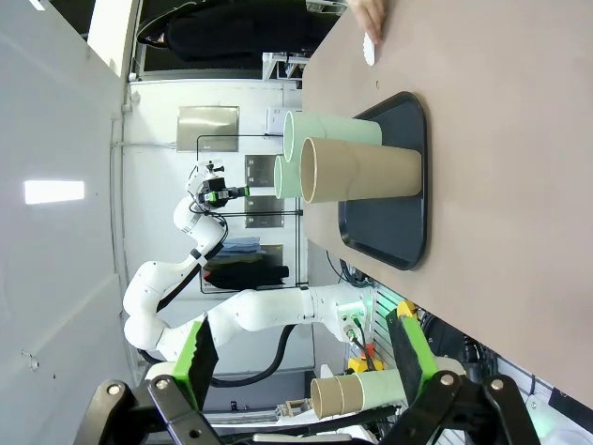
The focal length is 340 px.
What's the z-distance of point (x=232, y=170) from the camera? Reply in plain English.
Along the camera's viewing axis, point (x=232, y=170) is 4.54m out.

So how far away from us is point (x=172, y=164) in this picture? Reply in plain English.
Point (x=172, y=164) sits 4.37m from the camera.

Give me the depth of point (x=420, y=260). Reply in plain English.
In this image, the depth of point (x=420, y=260) is roughly 0.46m.

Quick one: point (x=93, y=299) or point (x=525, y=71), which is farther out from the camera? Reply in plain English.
Given point (x=525, y=71) and point (x=93, y=299), the farther one from the lens is point (x=93, y=299).

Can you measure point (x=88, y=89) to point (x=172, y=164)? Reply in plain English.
A string stretched from point (x=88, y=89) to point (x=172, y=164) would measure 1.65m.

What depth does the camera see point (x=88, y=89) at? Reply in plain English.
The depth of point (x=88, y=89) is 2.91m.

